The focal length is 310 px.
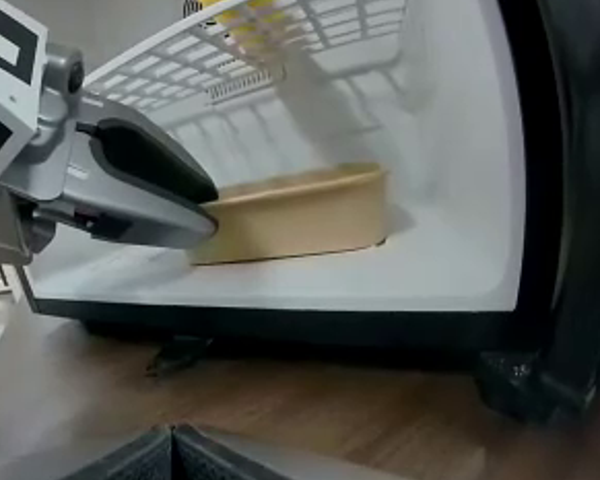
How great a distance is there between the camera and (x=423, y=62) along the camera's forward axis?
30.4 cm

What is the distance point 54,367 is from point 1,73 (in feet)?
0.793

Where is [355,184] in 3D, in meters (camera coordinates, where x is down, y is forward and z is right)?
(-0.034, 0.202, 0.035)

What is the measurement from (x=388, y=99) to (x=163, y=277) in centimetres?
27.9

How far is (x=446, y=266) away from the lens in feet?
0.587

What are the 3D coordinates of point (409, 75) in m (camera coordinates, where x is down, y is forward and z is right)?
(-0.160, 0.311, 0.116)

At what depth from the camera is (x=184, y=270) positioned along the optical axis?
0.773 ft

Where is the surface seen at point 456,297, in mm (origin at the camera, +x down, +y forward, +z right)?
(26, 156, 77)

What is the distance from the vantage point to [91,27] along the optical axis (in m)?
0.321

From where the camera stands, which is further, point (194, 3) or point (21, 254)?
point (194, 3)

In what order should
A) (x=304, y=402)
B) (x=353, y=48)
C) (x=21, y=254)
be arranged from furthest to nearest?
(x=353, y=48) → (x=304, y=402) → (x=21, y=254)

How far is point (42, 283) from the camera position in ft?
0.801

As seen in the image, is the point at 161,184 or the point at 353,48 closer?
the point at 161,184

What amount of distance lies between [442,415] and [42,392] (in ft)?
0.869

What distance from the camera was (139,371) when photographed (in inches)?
7.66

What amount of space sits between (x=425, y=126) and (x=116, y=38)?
0.404 meters

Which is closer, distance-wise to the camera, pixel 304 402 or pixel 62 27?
pixel 304 402

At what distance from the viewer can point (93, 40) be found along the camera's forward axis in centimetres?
32.5

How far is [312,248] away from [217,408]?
119mm

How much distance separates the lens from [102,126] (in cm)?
15.2

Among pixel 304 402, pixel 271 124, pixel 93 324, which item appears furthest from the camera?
pixel 271 124

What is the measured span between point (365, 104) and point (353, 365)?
25.6 centimetres

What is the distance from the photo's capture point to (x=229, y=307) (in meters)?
0.186
